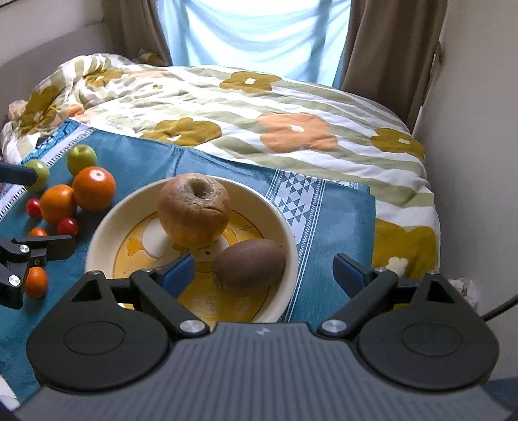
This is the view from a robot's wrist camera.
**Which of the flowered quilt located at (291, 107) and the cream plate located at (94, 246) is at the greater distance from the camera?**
The flowered quilt is the more distant one.

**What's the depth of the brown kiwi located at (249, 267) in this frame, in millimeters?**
I'd say 191 mm.

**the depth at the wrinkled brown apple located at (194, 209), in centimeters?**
Its depth is about 19.7 cm.

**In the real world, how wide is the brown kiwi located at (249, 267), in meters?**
That'd be about 0.063 m.

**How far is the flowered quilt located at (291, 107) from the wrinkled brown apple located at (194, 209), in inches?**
Roughly 32.1 in.

